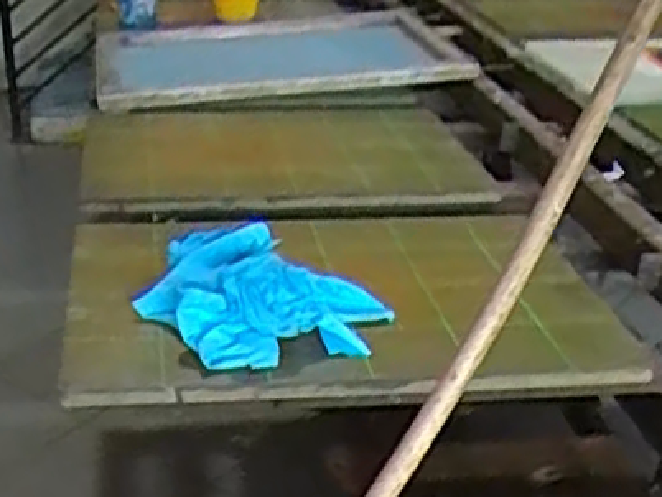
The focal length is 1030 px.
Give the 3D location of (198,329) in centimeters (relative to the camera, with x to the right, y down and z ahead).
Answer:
(-13.1, 8.0, 100.5)

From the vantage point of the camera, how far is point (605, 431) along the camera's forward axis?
199.3 cm

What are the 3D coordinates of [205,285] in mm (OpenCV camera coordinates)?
(-125, 37, 1015)

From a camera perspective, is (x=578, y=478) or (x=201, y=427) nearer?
(x=578, y=478)

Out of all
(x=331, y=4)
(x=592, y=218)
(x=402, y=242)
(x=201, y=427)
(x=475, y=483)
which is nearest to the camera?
(x=402, y=242)

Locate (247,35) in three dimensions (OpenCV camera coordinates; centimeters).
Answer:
(-17.1, -43.6, 211.9)

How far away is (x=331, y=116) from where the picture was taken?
1.764 metres

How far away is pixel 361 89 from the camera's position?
1.769m

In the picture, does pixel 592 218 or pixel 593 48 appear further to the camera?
pixel 593 48

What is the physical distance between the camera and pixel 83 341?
1026 millimetres

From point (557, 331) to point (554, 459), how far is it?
3.122ft

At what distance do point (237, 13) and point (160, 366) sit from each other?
1.375 metres

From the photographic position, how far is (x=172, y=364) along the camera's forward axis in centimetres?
101.5

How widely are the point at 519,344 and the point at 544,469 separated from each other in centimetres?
96.2

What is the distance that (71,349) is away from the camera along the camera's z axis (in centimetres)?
104.8

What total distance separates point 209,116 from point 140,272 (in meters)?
0.601

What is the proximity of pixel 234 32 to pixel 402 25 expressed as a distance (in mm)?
360

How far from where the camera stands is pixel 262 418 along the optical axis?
2.223 metres

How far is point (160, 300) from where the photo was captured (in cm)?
103.6

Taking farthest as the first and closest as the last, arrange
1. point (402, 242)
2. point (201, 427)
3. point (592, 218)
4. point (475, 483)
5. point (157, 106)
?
point (201, 427) → point (475, 483) → point (157, 106) → point (592, 218) → point (402, 242)

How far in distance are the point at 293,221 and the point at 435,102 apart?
61.8 centimetres

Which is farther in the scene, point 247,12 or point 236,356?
point 247,12

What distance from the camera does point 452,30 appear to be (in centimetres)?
202.9
